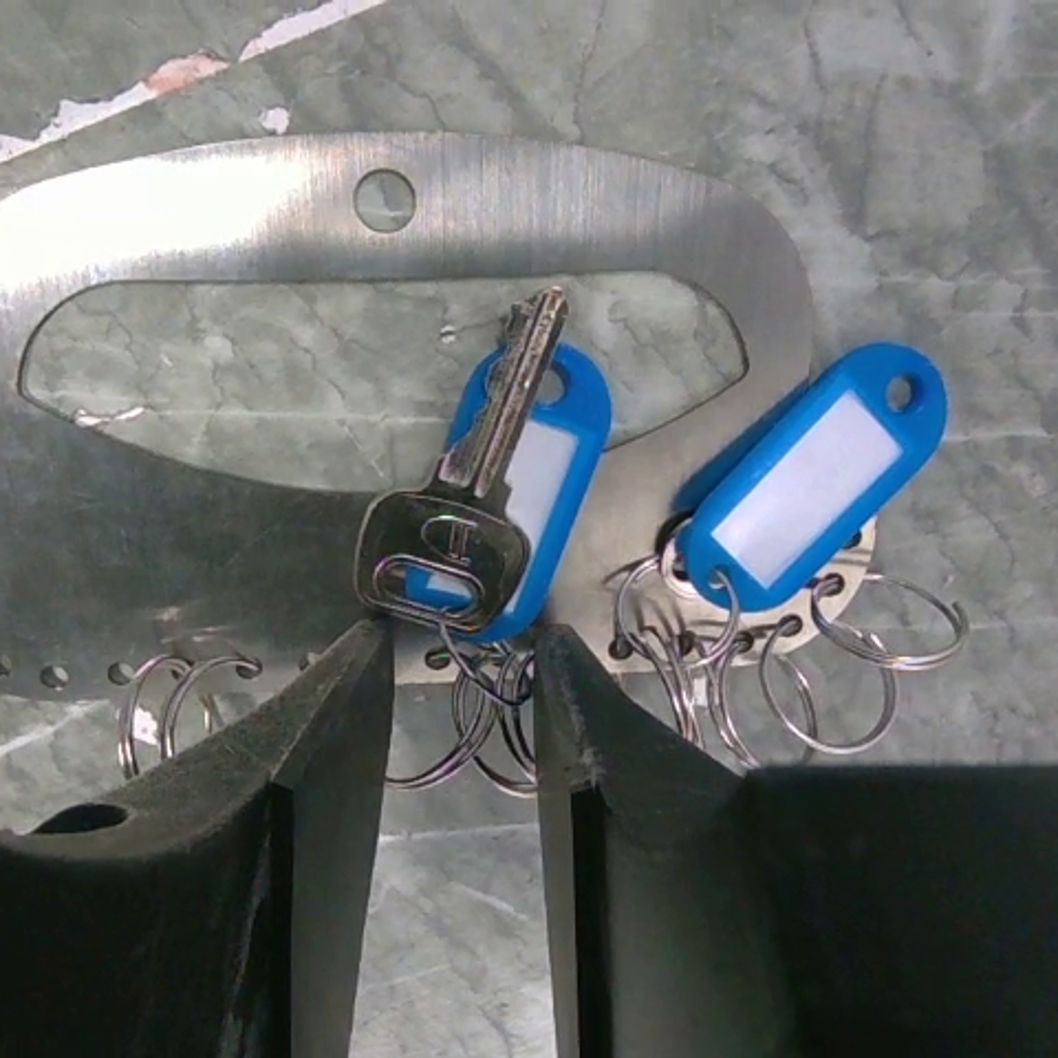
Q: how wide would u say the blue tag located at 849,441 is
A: Just about 2.1 centimeters.
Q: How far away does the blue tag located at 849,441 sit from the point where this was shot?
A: It's 14.3 centimeters away.
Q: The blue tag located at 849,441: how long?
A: Roughly 4.9 centimeters.
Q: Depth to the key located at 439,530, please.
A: 14.1 centimeters or so.
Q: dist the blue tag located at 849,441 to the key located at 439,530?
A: Straight line: 6.3 centimeters.
